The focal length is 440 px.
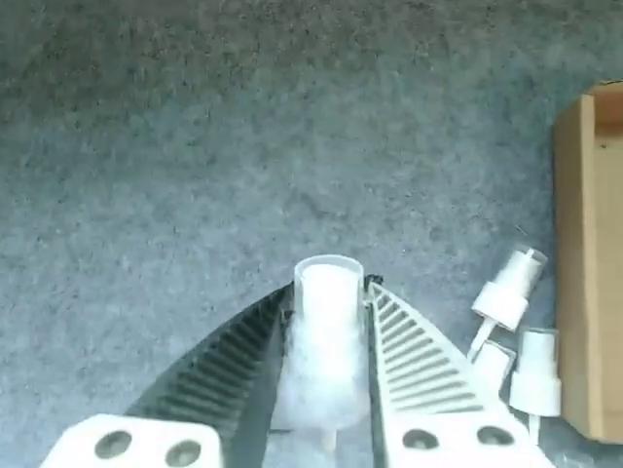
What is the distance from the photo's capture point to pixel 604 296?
0.22 metres

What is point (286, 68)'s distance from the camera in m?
0.26

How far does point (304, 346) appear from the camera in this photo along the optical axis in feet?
0.42

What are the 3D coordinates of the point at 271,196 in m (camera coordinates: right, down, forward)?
(-0.023, -0.022, 0.258)

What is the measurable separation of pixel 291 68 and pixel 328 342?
7.26 inches

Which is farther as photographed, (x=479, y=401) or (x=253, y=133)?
(x=253, y=133)

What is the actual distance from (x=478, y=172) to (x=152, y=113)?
197 mm

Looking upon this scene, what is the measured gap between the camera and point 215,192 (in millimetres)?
265

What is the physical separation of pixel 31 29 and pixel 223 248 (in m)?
0.20

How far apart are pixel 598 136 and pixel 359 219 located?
12.9 cm

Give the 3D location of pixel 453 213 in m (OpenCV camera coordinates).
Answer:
(0.077, -0.011, 0.239)

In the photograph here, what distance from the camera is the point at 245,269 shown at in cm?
26.0

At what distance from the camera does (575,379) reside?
0.650ft

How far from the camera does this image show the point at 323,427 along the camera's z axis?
0.13 metres

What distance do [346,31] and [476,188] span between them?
116 mm

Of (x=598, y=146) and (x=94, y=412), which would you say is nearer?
(x=598, y=146)

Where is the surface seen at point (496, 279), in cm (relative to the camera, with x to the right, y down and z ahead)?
(9.4, 2.3, 22.2)

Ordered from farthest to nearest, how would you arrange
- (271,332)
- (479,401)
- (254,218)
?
(254,218) → (271,332) → (479,401)

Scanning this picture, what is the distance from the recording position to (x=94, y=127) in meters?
0.28

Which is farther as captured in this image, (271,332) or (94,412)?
(94,412)

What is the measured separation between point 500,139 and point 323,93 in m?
0.10

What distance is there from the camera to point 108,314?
0.901 feet

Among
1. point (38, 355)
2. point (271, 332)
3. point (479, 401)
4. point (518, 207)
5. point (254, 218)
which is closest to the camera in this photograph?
point (479, 401)
